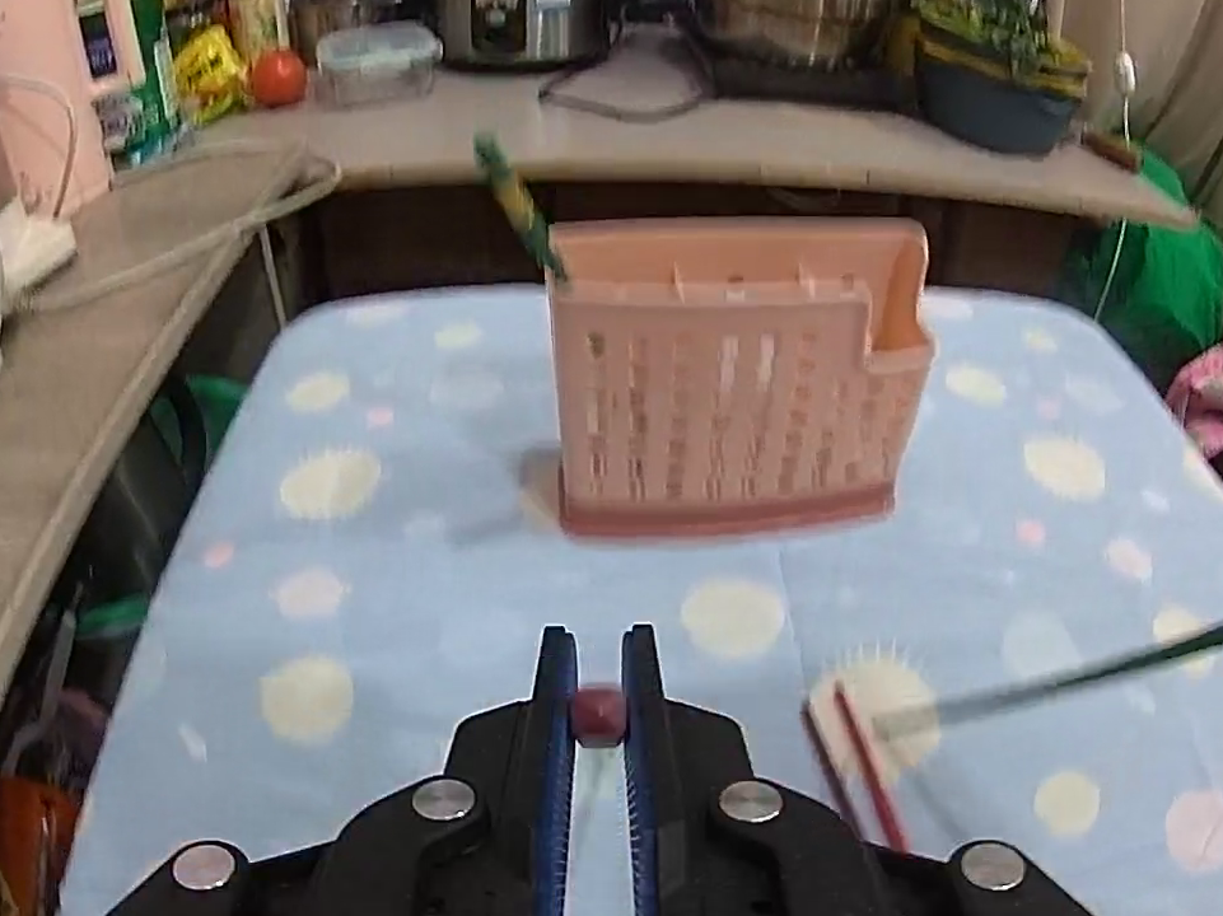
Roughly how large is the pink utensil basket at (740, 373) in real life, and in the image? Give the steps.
Physical span ≈ 15.9 cm
Edges: (739, 222), (744, 531)
Apparent span = √((744 - 739)² + (531 - 222)²) = 309 px
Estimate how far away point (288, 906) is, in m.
0.06
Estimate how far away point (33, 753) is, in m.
0.48
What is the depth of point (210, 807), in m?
0.28
